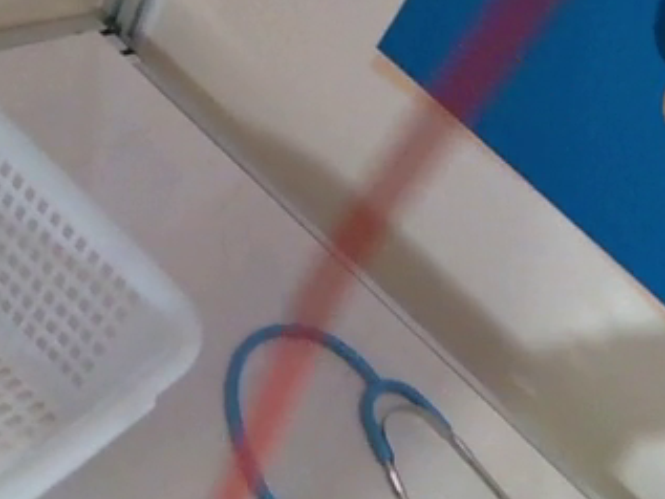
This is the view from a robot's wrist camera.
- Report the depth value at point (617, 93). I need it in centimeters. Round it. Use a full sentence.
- Point (617, 93) lies at roughly 60 cm from the camera.
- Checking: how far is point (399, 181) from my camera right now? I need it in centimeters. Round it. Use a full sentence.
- Seen from the camera, point (399, 181) lies at a depth of 72 cm.
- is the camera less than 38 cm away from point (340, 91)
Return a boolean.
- false
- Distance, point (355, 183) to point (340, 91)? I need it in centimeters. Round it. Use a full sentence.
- The Euclidean distance from point (355, 183) to point (340, 91) measures 8 cm.
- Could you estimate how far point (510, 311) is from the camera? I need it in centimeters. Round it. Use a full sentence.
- Point (510, 311) has a depth from the camera of 71 cm.
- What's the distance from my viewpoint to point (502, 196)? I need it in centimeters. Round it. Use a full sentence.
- The distance from the camera to point (502, 196) comes out to 68 cm.
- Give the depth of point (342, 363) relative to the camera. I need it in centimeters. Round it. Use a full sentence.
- From the lens, point (342, 363) is about 61 cm away.
